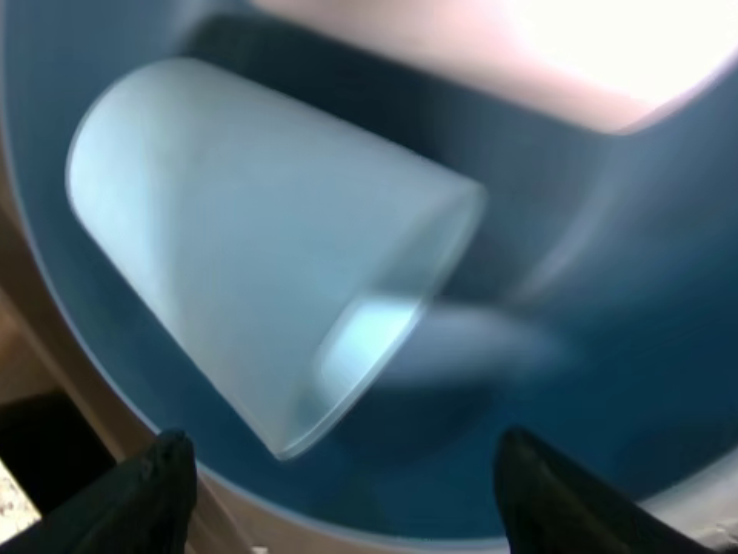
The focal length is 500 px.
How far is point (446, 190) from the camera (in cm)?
9.7
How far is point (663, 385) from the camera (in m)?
0.110
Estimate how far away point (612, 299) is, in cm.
13.0
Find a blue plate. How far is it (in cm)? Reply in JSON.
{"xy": [623, 330], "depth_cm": 12.6}
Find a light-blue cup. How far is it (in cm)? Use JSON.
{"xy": [282, 230], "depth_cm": 9.6}
